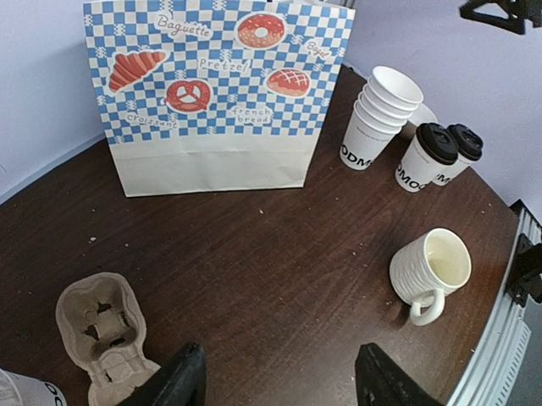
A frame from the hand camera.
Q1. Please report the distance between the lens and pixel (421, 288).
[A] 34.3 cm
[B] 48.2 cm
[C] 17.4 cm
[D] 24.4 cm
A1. A

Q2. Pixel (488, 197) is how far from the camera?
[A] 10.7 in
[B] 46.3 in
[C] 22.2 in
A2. C

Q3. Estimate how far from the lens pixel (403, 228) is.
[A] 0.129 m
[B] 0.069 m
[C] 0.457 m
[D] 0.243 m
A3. C

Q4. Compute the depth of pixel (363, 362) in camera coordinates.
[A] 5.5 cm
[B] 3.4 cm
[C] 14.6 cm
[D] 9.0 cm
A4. D

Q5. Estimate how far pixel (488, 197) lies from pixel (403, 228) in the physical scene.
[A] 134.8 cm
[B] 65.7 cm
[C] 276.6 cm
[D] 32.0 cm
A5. D

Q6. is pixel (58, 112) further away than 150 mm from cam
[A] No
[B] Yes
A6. B

